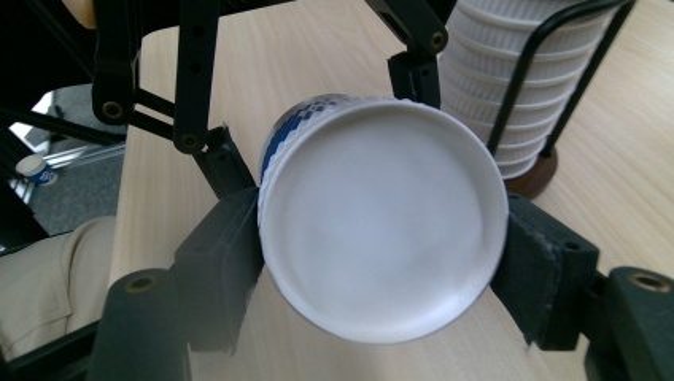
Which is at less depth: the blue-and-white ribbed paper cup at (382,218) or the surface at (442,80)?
the blue-and-white ribbed paper cup at (382,218)

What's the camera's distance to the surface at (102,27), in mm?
around 89 mm

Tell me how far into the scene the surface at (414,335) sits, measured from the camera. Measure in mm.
around 81 mm

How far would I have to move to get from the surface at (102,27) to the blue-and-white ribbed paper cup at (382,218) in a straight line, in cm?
around 8.7 cm

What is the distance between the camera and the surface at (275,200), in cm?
around 7.7 cm

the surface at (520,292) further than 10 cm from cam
no

